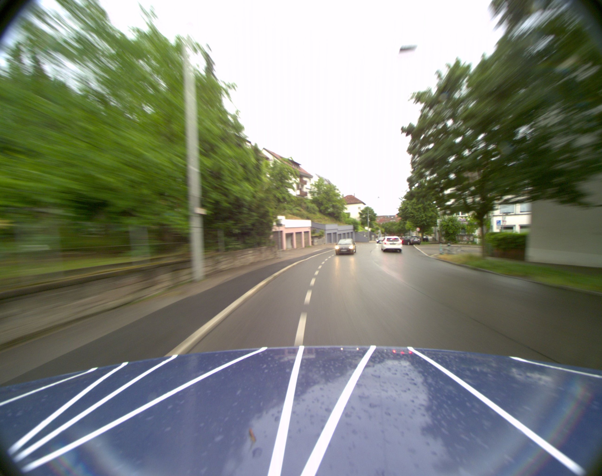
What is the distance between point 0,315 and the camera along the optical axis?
2877mm

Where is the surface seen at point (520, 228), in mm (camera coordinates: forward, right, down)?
(28616, 29576, -1610)

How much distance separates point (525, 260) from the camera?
12928 mm

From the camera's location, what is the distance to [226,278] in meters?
8.35

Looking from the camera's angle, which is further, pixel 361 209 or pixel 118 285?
pixel 361 209

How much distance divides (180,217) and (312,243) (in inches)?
1118

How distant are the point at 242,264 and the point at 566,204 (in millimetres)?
14629

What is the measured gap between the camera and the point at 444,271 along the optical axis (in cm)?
1019

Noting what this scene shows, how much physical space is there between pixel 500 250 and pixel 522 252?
1911 mm

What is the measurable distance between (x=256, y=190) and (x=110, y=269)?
8849 mm

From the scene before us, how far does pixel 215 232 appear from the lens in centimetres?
1002

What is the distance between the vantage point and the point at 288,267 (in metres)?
11.7

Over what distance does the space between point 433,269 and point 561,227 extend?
6.98 meters

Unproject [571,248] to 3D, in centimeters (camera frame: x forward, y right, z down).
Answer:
(1040, 1326, 39)

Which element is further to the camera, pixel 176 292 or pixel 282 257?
pixel 282 257

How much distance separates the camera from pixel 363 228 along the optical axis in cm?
6919

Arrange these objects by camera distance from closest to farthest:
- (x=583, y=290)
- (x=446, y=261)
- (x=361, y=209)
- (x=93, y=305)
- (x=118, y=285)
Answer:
(x=93, y=305) < (x=118, y=285) < (x=583, y=290) < (x=446, y=261) < (x=361, y=209)

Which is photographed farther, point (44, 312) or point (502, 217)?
point (502, 217)

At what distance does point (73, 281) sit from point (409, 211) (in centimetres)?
3954

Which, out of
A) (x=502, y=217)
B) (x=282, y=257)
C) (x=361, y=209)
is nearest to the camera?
(x=282, y=257)

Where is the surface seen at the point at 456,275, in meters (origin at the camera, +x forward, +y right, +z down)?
(9.36, 6.82, 1.53)

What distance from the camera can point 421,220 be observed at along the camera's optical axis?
118 ft

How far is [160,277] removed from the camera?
19.2 ft
